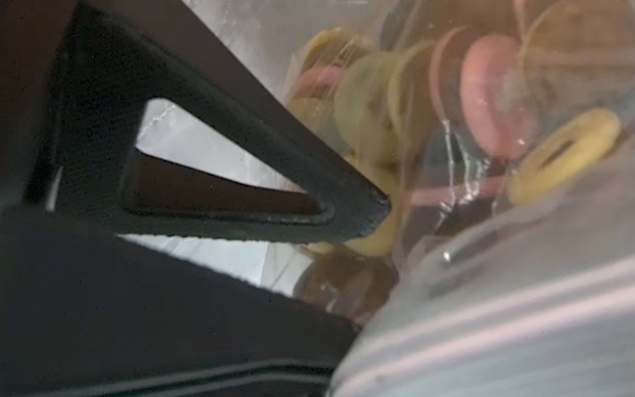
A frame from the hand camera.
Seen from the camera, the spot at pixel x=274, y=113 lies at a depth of 11.4 centimetres.
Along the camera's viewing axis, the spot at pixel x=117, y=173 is 12.6 centimetres out.
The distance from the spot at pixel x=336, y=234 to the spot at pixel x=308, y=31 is 10.8 centimetres.
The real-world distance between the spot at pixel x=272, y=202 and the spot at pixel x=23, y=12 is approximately 6.9 centimetres.
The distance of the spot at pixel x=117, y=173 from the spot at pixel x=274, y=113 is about 3.9 centimetres.
